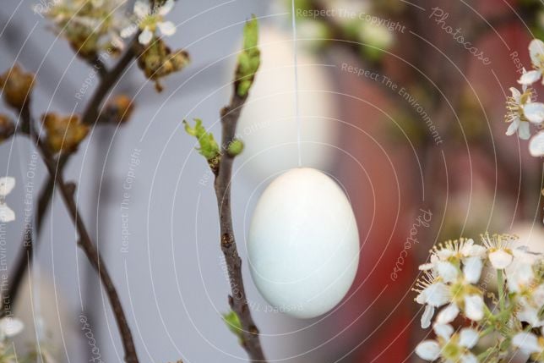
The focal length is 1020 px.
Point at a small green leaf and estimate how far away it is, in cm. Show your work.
Pixel: (247, 58)
Edge pixels: (242, 96), (253, 15)
Size in the image = sqrt((253 - 242)**2 + (96 - 15)**2) = 82 px
Real size ~ 3.2 cm
Depth = focal length * real size / size in the image = 1020 * 3.2 / 82 = 39.8 cm
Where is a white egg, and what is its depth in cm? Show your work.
Pixel: (280, 113)
Edge pixels: (279, 173), (291, 37)
Size in the image = sqrt((291 - 279)**2 + (173 - 37)**2) = 137 px
Real size ~ 5.3 cm
Depth = focal length * real size / size in the image = 1020 * 5.3 / 137 = 39.5 cm
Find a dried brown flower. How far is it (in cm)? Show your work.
Pixel: (160, 61)
Edge pixels: (138, 62), (188, 60)
Size in the image = sqrt((188 - 138)**2 + (62 - 60)**2) = 50 px
Real size ~ 2.0 cm
Depth = focal length * real size / size in the image = 1020 * 2.0 / 50 = 40.8 cm
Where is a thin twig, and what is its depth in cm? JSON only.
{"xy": [238, 277], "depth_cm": 40.2}
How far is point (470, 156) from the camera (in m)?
0.40
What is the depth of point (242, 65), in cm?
39.7
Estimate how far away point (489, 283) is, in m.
0.39
